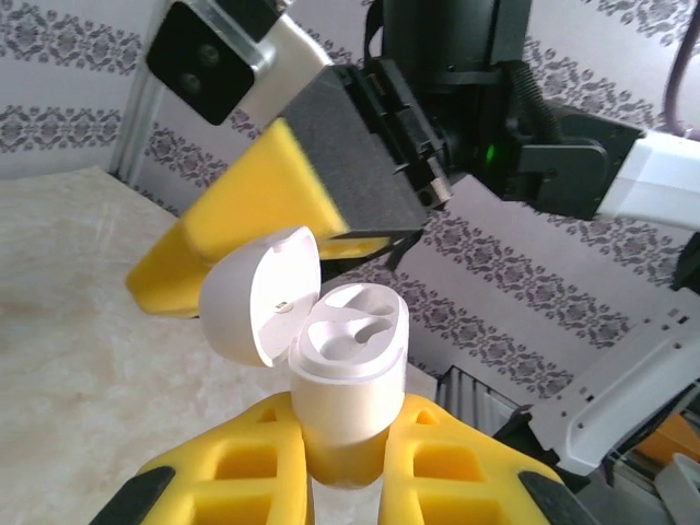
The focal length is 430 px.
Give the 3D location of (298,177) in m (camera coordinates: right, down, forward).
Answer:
(-0.012, -0.023, 0.111)

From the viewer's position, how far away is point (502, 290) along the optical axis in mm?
722

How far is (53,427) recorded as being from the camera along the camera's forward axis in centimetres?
36.3

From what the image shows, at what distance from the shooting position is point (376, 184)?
5.13 inches

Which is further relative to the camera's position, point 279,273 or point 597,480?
point 597,480

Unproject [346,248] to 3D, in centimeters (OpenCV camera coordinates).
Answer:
(0.1, -0.5, 13.6)

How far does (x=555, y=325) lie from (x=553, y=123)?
0.581 m

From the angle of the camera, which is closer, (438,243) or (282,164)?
(282,164)

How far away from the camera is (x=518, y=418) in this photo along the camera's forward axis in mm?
457

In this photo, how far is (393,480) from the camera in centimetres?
6.1

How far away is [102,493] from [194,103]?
320mm

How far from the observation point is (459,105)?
0.790 feet

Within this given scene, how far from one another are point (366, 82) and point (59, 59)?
646 millimetres

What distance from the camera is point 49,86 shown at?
0.610 meters

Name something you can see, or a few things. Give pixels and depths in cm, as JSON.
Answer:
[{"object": "charging case", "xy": [348, 362], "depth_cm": 7.2}]

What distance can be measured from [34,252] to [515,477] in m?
0.612

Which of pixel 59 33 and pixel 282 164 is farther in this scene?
pixel 59 33

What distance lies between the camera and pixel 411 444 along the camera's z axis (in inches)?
2.75
